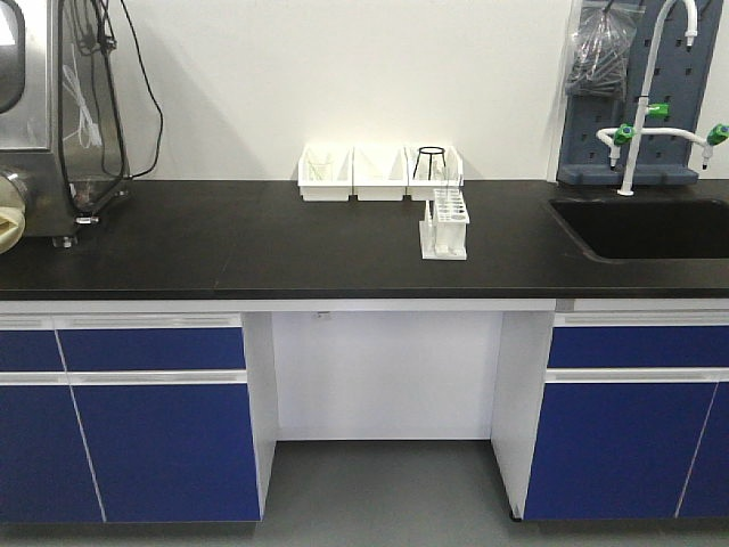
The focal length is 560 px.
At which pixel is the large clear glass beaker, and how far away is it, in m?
(319, 170), 1.724 m
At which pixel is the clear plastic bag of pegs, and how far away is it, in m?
(603, 32), 1.580 m
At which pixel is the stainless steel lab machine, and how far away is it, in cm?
(59, 72), 124.9 cm
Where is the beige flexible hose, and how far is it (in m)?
(13, 212), 1.226 m
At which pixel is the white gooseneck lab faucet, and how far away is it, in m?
(612, 140), 1.447 m
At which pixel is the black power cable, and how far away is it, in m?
(107, 56), 1.649 m
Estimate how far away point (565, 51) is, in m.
1.64
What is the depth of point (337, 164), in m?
1.75
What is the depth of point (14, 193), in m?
1.34
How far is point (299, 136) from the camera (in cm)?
173.6
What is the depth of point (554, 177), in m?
1.78
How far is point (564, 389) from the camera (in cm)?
127.2
